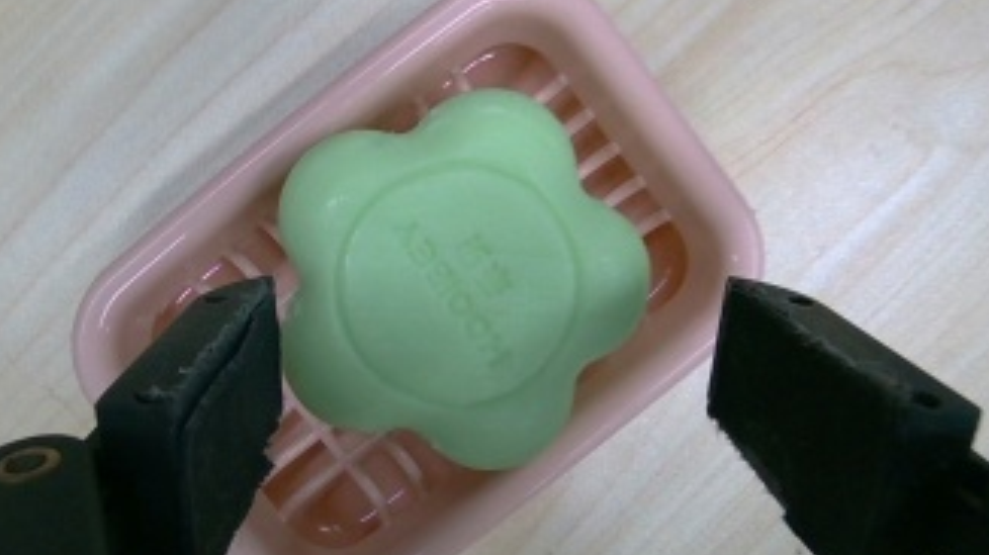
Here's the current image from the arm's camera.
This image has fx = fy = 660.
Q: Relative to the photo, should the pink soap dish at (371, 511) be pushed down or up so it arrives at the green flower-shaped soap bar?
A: Up.
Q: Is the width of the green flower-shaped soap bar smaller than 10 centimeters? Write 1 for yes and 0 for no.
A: 1
